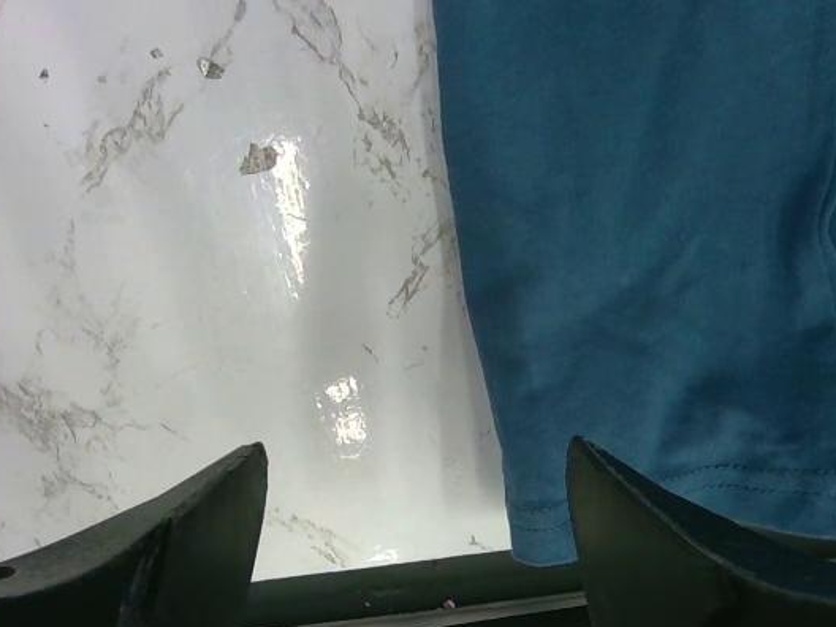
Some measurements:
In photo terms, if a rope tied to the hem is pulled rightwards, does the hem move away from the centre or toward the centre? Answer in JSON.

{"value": "away from the centre"}

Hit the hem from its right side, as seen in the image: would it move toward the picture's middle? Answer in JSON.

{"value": "yes"}

